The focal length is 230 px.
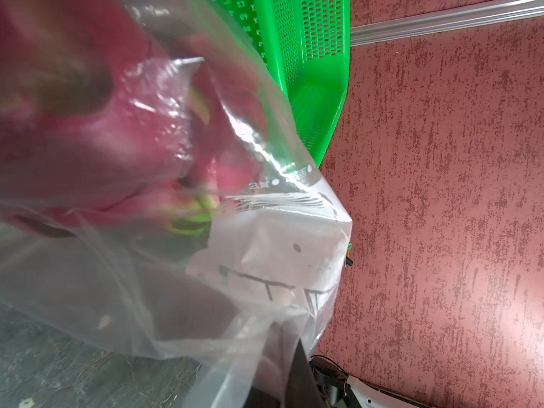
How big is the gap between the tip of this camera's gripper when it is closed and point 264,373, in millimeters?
29

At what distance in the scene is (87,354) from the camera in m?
0.16

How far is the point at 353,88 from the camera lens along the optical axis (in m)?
0.68

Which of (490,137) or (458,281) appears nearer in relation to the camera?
(490,137)

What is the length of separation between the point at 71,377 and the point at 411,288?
759 mm

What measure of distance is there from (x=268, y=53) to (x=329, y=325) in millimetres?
824

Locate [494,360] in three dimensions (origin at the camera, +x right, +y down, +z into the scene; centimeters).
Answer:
(60.6, 39.9, 59.5)

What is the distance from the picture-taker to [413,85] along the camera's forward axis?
0.61m

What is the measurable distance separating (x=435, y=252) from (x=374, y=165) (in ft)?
0.94

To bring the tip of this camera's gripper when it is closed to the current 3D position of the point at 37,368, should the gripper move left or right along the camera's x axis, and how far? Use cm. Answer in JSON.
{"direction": "left", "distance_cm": 14.1}

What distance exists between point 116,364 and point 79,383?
0.02 metres

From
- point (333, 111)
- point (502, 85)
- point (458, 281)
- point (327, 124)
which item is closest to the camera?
point (327, 124)

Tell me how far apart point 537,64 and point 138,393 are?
0.92 meters

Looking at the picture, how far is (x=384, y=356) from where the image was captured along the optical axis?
71.9cm

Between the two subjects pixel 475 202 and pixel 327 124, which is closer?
pixel 327 124

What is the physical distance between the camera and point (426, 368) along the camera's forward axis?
66.9 cm

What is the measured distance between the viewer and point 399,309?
68.5 centimetres

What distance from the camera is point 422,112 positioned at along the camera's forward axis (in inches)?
23.93

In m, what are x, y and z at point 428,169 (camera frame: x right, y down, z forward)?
(0.436, -0.091, 0.615)

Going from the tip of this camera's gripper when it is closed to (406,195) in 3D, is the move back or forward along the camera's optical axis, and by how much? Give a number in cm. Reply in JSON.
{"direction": "forward", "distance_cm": 55.0}

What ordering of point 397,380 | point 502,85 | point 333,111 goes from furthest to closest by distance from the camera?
1. point 397,380
2. point 502,85
3. point 333,111

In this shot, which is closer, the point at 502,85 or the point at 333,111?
the point at 333,111

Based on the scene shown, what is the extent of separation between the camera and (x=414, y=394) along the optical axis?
2.264ft

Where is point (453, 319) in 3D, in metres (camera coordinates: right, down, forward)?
(0.516, 0.306, 0.627)

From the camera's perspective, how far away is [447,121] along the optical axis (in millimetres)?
586

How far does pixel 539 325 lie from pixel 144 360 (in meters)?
0.87

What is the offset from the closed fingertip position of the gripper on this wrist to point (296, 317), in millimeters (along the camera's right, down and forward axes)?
(12, 21, 57)
